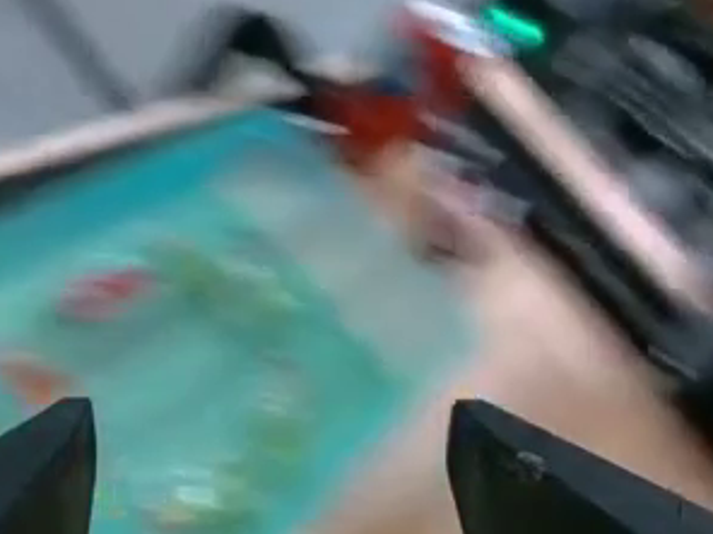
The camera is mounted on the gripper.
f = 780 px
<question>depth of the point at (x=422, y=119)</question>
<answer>Somewhere near 56.3 centimetres.</answer>
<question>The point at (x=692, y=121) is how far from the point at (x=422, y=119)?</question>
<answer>I get 241.5 centimetres.</answer>
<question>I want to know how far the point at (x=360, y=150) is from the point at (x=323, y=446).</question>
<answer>Around 24.3 centimetres, point to point.</answer>
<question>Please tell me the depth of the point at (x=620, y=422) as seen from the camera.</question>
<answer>59.8 centimetres, roughly.</answer>
